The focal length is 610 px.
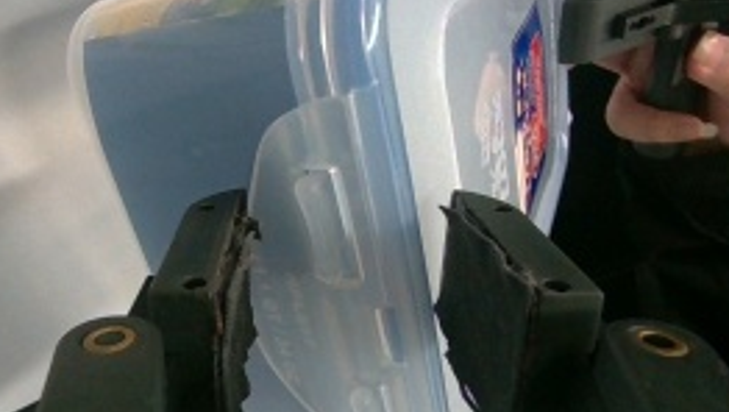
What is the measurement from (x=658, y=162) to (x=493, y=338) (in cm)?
29.0

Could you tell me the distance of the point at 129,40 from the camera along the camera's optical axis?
0.374ft

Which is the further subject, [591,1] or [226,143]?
[591,1]

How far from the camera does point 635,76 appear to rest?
0.307 metres

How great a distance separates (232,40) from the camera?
10.0 centimetres

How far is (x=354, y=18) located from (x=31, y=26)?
0.108m

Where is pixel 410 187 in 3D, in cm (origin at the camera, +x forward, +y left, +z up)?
(9.9, -0.7, 0.3)

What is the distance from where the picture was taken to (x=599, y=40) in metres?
0.230

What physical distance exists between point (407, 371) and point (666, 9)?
191 mm

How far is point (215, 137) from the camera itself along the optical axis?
11.5 centimetres

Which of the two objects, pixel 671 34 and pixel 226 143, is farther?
pixel 671 34

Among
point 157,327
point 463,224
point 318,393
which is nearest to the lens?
point 157,327

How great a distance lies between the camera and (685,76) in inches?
11.14

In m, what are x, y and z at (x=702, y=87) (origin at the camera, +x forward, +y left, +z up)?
(0.289, -0.149, 0.052)

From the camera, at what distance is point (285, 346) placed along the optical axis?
0.406 ft

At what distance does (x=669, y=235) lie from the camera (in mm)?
367

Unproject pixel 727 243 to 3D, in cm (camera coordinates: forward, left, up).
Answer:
(34.1, -19.0, -2.0)

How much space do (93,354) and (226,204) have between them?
0.039m

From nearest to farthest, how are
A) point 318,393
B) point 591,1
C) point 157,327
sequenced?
point 157,327
point 318,393
point 591,1

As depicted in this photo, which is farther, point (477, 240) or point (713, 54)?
point (713, 54)

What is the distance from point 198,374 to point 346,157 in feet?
0.130

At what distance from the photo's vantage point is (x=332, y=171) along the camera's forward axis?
0.317ft
